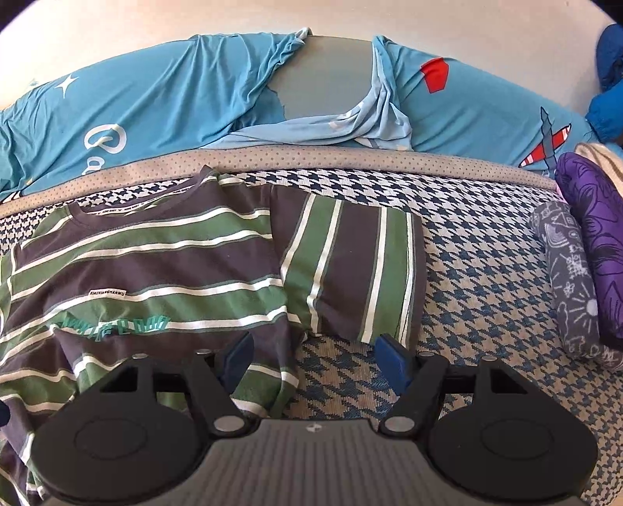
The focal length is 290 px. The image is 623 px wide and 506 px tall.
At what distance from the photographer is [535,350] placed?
213mm

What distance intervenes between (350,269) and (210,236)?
0.133 m

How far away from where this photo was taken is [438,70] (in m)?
0.320

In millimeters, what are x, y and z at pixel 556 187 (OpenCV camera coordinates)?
(505, -173, 426)

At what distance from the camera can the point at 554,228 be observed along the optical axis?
24.9cm

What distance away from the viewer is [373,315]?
0.224 m

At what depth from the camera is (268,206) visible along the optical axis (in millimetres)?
287

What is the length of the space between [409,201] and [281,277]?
0.182 metres

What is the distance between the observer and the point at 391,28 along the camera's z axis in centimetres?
32.6

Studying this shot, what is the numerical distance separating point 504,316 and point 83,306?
391mm

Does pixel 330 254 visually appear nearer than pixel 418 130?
Yes

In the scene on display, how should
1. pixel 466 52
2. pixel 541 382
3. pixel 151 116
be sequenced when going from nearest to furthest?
pixel 541 382
pixel 151 116
pixel 466 52

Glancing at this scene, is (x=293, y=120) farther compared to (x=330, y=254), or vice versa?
(x=293, y=120)

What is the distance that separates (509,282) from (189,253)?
1.074 feet

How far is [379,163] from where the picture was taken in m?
0.355

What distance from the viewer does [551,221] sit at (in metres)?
0.256

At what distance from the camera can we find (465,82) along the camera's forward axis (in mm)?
332

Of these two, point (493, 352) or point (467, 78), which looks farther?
point (467, 78)

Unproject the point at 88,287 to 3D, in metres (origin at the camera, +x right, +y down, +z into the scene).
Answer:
(-0.207, 0.016, 0.208)

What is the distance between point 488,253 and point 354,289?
173 mm

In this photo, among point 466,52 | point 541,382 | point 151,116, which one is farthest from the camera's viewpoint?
point 466,52

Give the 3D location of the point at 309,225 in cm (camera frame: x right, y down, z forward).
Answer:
(-0.4, -4.4, 27.8)

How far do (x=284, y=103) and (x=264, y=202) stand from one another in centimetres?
15.2
